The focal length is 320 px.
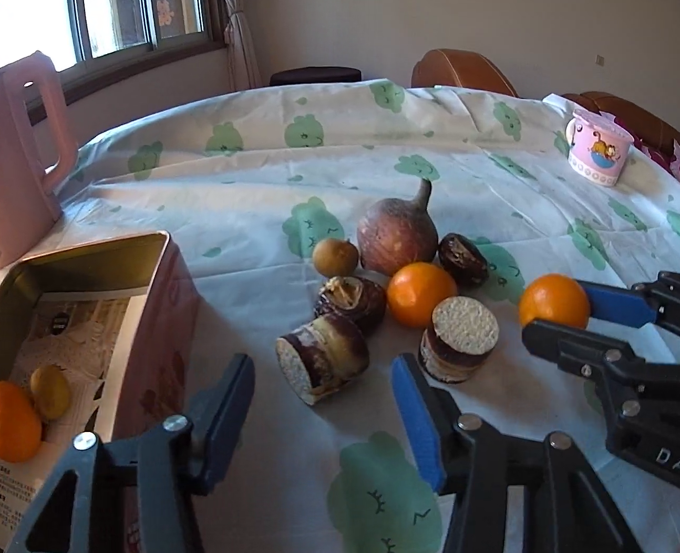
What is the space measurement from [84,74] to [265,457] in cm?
148.8

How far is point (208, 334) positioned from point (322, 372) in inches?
3.04

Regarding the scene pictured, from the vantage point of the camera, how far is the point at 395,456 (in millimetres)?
117

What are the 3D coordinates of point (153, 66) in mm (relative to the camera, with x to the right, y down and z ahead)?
(-896, -1038, 1124)

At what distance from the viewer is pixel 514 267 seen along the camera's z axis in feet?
0.66

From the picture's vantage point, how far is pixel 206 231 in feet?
0.76

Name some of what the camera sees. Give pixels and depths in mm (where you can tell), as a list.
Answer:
- small yellow fruit (50, 390)
- small tan ball fruit (335, 259): 182 mm
- long pink metal tin box (70, 340): 151 mm
- thin stem (423, 194): 178 mm
- pink cartoon cup (598, 148)

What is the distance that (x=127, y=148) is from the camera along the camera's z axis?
30.0 cm

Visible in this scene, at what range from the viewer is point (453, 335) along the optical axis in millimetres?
129

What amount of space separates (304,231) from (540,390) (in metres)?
0.18

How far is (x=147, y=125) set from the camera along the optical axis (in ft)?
1.02

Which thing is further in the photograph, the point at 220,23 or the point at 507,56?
the point at 507,56

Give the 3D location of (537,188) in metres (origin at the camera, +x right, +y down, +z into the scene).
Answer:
(0.211, -0.093, 0.285)

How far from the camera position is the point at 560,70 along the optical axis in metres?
1.69

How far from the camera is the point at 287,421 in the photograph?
12.9cm

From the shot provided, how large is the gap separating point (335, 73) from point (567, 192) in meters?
1.88

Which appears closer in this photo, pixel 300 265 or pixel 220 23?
pixel 300 265

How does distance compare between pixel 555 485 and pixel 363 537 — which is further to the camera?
pixel 363 537
